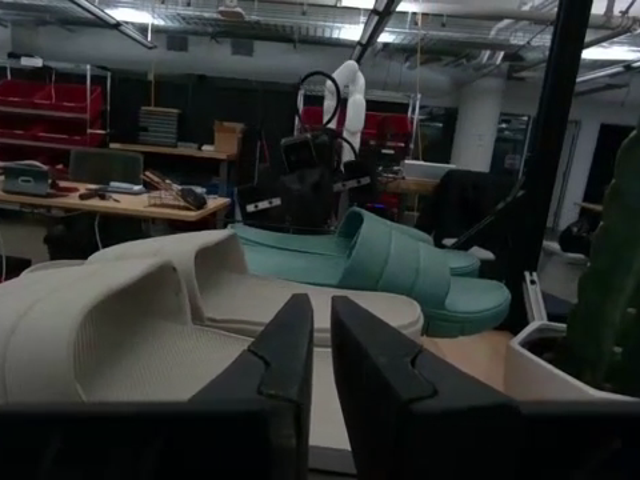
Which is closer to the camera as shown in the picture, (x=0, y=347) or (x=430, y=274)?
(x=0, y=347)

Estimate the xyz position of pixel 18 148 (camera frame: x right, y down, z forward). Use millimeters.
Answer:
(-3097, -939, 4141)

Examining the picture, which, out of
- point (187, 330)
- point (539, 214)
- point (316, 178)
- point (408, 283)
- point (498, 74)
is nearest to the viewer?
point (187, 330)

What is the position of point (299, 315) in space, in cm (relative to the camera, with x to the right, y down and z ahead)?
(-0.5, 1.6, 9.0)

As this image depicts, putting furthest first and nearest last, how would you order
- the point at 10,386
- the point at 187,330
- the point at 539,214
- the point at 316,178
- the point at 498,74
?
the point at 498,74 > the point at 539,214 > the point at 316,178 > the point at 187,330 > the point at 10,386

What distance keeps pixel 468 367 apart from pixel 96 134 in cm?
473.1

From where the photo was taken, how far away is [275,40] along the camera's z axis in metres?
4.923

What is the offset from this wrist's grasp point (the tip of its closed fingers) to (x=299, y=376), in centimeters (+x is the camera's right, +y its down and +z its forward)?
(-0.4, 0.1, -4.5)

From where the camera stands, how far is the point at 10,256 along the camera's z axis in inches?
94.54

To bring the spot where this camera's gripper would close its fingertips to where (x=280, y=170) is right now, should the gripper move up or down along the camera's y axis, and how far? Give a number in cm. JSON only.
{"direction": "up", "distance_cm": 11.7}

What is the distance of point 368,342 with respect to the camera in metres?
0.079

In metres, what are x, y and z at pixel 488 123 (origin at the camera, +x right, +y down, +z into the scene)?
(1.830, -1.277, 4.888)

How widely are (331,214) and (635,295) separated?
317 mm

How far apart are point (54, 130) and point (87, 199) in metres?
2.893

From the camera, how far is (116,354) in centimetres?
18.4

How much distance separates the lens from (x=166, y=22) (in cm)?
467.1

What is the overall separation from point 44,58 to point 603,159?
623.1 cm

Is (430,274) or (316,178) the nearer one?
(430,274)

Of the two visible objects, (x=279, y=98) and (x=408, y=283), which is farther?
(x=279, y=98)

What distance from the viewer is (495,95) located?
487.2 centimetres

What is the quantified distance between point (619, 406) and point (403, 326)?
23.2 centimetres

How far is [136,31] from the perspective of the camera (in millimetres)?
4657

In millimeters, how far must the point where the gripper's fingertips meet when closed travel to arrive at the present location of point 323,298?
190

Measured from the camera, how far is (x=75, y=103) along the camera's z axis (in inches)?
167.95

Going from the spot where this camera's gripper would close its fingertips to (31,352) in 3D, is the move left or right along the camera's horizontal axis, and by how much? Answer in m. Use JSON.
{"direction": "left", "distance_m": 0.098}

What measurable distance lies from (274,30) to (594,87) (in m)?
3.577

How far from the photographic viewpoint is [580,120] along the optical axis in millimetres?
4984
